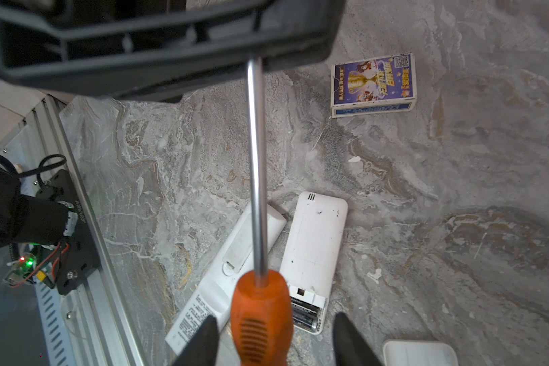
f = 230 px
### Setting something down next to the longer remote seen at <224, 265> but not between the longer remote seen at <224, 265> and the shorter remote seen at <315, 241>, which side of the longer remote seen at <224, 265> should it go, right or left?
Left.

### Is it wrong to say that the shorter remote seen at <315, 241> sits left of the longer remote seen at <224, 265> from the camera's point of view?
Yes.

